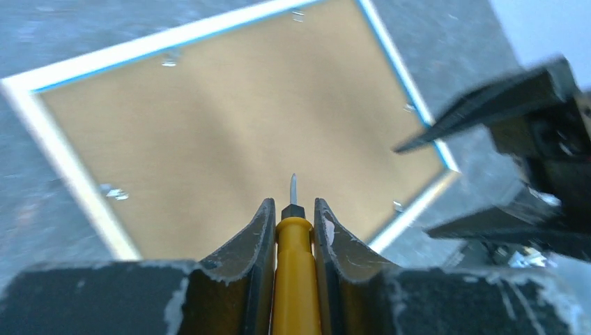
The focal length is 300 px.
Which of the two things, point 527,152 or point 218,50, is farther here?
point 218,50

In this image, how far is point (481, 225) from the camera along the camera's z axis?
0.762 ft

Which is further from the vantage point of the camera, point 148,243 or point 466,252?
point 466,252

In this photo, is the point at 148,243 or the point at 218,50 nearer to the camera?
the point at 148,243

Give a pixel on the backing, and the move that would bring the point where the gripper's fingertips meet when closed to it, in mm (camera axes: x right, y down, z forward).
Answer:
(209, 105), offset (-96, -86, 174)

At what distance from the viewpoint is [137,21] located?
1.025ft

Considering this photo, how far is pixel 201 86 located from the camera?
322 millimetres

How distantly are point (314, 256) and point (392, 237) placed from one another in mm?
347

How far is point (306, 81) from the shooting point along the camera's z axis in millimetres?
382

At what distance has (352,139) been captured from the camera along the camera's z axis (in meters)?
0.398

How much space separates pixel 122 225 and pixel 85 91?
12.8 centimetres

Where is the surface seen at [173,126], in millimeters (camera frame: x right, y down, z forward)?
(-128, -42, 303)

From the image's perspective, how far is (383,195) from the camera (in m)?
0.408

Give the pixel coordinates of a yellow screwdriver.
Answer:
[295, 265]

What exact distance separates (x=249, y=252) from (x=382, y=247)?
0.338 meters

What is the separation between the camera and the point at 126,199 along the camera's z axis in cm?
27.6

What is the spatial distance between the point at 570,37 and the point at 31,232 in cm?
88.4

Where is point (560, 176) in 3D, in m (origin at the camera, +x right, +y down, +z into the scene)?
(0.171, 0.005, 0.196)

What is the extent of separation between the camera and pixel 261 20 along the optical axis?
368mm
